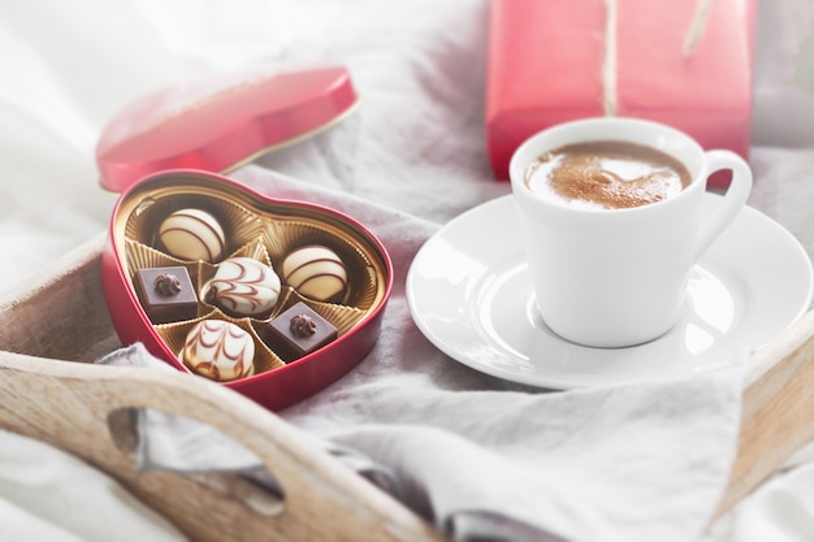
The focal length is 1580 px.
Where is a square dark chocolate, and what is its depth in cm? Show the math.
Pixel: (298, 332)
Opposite edges: (264, 338), (333, 326)
Size in the image = √((333 - 264)² + (338 - 326)²) = 70 px
Physical size ≈ 2.5 cm
Depth = focal length × physical size / size in the image = 1580 × 2.5 / 70 = 56.4 cm
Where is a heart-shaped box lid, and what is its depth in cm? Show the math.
Pixel: (221, 121)
Opposite edges: (96, 155), (351, 87)
Size in the image = √((351 - 96)² + (155 - 87)²) = 264 px
Physical size ≈ 11.6 cm
Depth = focal length × physical size / size in the image = 1580 × 11.6 / 264 = 69.4 cm
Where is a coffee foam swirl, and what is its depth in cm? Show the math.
Pixel: (606, 176)
Opposite edges: (527, 176), (689, 176)
Size in the image = 689 - 527 = 162 px
Physical size ≈ 5.9 cm
Depth = focal length × physical size / size in the image = 1580 × 5.9 / 162 = 57.5 cm
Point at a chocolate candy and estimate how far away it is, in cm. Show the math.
Pixel: (243, 287)
Opposite edges: (203, 287), (278, 287)
Size in the image = 278 - 203 = 75 px
Physical size ≈ 2.8 cm
Depth = focal length × physical size / size in the image = 1580 × 2.8 / 75 = 59.0 cm
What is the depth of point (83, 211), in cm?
74.2
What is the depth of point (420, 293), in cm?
59.4
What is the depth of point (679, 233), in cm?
54.6
